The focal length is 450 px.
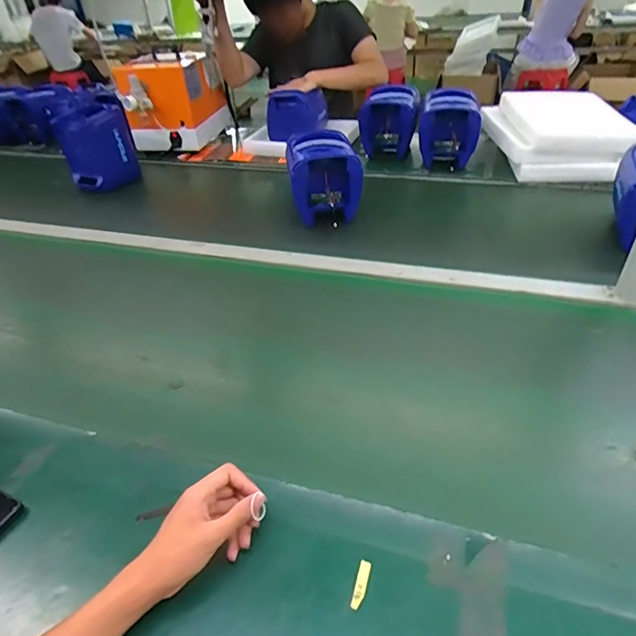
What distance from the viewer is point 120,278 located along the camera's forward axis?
1.284 metres

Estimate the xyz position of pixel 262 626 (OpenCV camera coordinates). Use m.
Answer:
(-0.054, 0.300, 0.434)

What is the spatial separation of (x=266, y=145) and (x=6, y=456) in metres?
1.306

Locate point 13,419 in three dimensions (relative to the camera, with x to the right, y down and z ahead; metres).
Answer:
(-0.468, 0.156, 0.684)

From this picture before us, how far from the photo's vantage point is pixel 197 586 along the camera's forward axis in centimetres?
46.8

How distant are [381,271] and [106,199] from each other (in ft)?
3.798

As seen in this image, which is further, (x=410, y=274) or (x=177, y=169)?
(x=177, y=169)

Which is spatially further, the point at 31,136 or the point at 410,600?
the point at 31,136

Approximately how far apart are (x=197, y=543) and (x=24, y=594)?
0.212 m

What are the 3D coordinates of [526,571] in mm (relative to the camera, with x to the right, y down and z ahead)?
(214, 261, 458)

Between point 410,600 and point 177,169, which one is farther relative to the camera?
point 177,169

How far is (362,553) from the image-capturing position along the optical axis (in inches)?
18.91

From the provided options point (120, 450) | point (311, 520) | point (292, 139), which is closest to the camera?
point (311, 520)

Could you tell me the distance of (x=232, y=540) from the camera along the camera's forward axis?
48.3 centimetres

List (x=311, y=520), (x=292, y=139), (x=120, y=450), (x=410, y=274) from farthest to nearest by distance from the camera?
(x=292, y=139) > (x=410, y=274) > (x=120, y=450) > (x=311, y=520)

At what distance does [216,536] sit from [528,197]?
1.190 m

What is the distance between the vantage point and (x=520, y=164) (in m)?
1.266

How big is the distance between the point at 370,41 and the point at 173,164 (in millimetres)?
875

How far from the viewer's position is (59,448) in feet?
2.060

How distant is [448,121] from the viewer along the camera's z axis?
4.433ft

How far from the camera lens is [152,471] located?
0.589 m

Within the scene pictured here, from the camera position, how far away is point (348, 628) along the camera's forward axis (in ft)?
1.403

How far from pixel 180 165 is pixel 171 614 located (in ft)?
4.834
